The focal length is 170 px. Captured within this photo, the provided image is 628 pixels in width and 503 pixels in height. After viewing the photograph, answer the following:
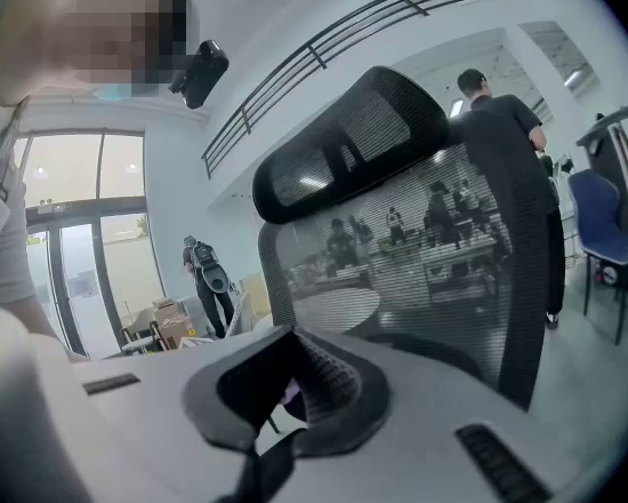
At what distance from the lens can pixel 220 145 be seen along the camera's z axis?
2455 mm

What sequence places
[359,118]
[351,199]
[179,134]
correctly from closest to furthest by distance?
1. [359,118]
2. [351,199]
3. [179,134]

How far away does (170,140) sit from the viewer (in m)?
2.221

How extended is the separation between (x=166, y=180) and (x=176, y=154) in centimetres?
59.6

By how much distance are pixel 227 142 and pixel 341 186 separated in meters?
3.081

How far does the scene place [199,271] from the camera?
6.174 feet

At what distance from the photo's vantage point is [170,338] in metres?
1.370

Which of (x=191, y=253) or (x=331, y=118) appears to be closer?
(x=331, y=118)

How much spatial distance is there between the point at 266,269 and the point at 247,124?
8.752ft

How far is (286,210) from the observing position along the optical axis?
0.303 m

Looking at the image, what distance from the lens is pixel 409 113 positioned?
143 millimetres

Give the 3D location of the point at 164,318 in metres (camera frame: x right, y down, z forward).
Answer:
(-1.784, 0.848, 1.601)

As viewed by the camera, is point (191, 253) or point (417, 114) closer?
point (417, 114)

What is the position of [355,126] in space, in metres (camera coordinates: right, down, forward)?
(0.057, -0.161, 0.192)

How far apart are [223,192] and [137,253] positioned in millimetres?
1665

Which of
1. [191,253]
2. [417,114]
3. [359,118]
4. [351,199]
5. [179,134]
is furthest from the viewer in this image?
[179,134]

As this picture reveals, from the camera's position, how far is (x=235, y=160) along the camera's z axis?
2.118 m

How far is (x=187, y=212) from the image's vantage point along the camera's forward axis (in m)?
2.454

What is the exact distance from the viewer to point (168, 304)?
1.714 metres

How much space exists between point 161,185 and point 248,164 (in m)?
1.645

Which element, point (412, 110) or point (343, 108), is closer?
point (412, 110)

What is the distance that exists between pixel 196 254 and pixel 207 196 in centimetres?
141.8

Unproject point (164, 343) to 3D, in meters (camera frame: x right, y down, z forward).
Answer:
(-1.482, 0.969, 1.280)
